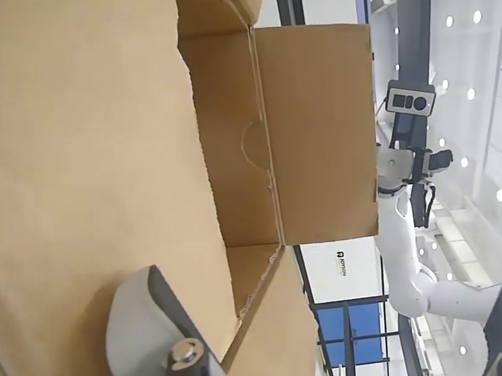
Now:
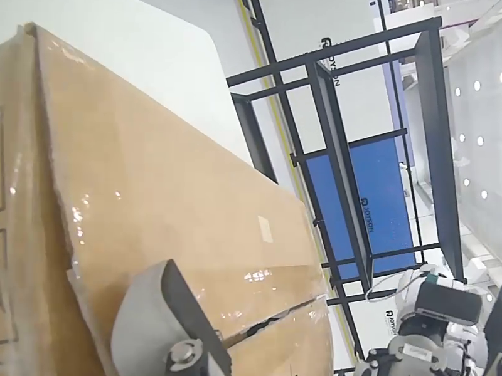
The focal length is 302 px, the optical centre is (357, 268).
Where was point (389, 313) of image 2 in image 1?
[340, 253]
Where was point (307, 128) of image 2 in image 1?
hidden
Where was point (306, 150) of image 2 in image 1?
hidden
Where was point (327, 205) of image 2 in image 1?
hidden
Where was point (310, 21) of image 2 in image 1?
out of view
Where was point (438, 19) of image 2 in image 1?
out of view
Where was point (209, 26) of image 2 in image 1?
out of view
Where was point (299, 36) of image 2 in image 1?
out of view
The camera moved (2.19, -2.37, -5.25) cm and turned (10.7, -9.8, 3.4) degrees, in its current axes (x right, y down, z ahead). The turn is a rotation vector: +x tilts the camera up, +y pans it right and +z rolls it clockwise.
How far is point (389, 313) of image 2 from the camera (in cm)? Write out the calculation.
Same point in image 1: (340, 253)
Lens distortion: small
Corrected for the turn = (340, 253) rotated by (-10.7, 9.8, -3.4) degrees = (393, 309)
Parallax in x = 393 − 389 = 4 px, too small to triangulate
Depth ≈ 370.9 cm
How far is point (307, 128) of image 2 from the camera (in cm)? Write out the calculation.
Same point in image 1: hidden, so can't triangulate
Depth ≈ 277.3 cm
